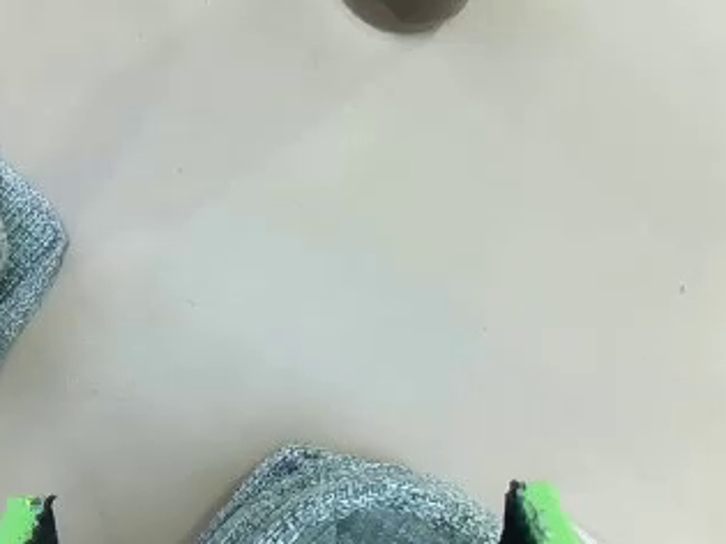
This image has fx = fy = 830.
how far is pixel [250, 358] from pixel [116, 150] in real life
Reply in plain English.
~8.2 cm

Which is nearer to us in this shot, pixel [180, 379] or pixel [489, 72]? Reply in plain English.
It looks like pixel [180, 379] is nearer.

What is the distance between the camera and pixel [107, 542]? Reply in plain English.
Roughly 24.7 cm from the viewpoint.

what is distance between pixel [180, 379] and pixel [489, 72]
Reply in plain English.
Around 15.9 cm.

